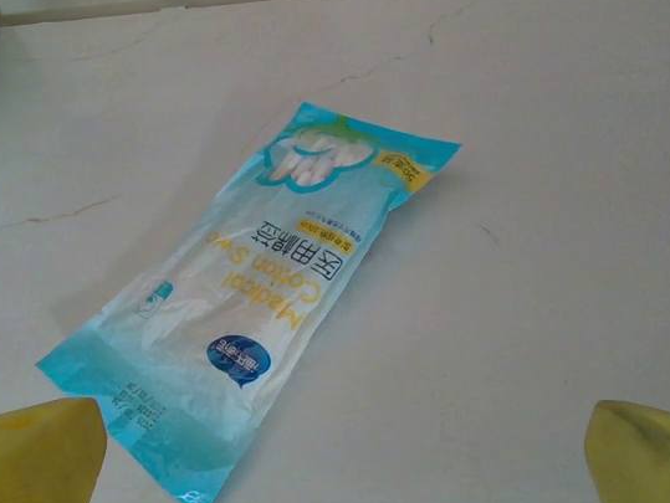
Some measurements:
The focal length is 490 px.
**Question:** What's the z-distance of pixel <583, 371> from the camera?
(A) 17cm
(B) 8cm
**Answer:** A

**Question:** What's the z-distance of pixel <162, 204> from the camera?
(A) 15cm
(B) 25cm
(C) 40cm
**Answer:** B

**Question:** What's the z-distance of pixel <1, 15> from the camera?
(A) 42cm
(B) 338cm
(C) 168cm
(D) 84cm
**Answer:** A

